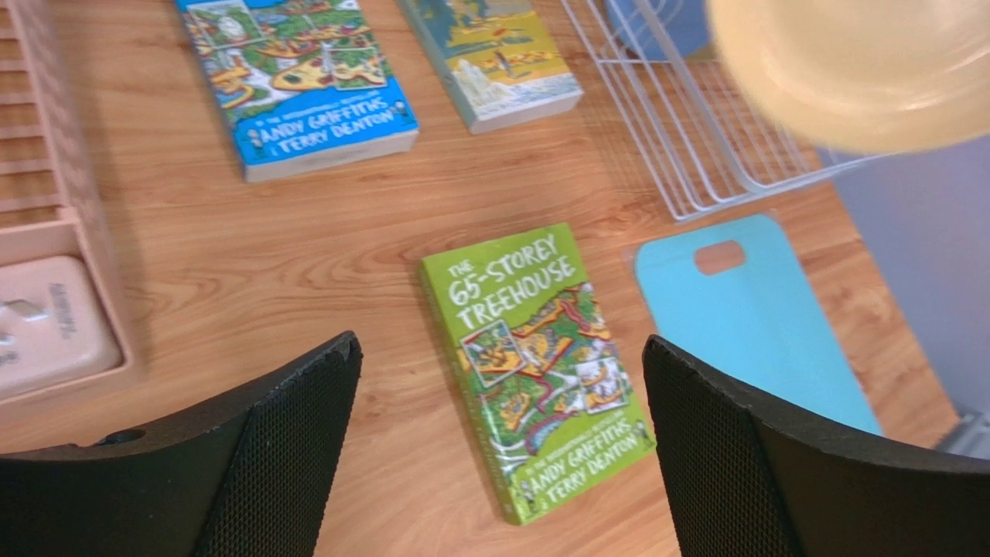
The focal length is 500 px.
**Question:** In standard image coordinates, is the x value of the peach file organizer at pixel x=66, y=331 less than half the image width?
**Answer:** Yes.

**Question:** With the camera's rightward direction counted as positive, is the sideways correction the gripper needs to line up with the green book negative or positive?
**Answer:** Positive.

